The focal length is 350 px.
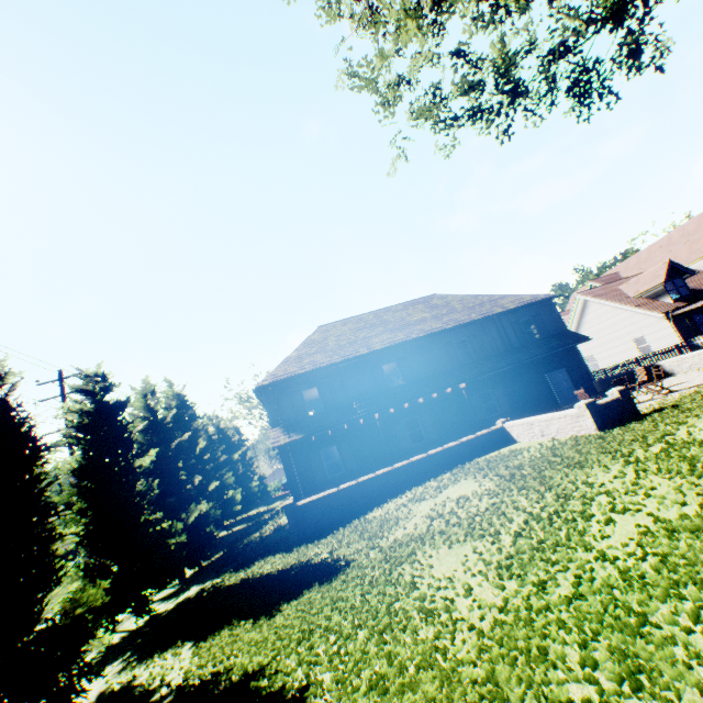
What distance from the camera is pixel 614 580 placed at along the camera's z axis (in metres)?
4.00

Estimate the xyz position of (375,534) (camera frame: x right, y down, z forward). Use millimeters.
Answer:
(689, 5333, 10250)

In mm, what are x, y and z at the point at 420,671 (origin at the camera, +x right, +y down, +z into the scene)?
(756, 3526, 3871)

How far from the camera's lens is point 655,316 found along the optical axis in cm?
2561

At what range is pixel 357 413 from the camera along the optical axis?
1922 cm

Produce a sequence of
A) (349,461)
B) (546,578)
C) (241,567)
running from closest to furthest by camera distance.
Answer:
(546,578) → (241,567) → (349,461)

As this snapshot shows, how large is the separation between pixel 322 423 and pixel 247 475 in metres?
26.0

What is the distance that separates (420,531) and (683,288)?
101 ft

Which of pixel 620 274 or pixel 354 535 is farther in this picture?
pixel 620 274

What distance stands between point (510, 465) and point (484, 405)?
11226mm

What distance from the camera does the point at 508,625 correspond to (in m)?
4.00

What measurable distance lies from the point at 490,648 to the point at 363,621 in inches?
102

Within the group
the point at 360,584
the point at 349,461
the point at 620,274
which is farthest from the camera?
the point at 620,274

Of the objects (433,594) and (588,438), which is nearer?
(433,594)

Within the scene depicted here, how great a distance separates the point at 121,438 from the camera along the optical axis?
1443 cm

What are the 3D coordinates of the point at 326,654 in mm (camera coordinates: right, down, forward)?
(-380, 4654, 5406)

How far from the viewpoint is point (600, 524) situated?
5359 millimetres

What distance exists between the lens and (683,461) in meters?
6.17

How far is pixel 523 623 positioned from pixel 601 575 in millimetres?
1159

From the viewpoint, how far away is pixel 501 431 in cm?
1573

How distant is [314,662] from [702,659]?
4749 mm

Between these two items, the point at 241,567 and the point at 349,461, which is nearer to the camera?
the point at 241,567

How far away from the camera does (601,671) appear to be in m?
2.99
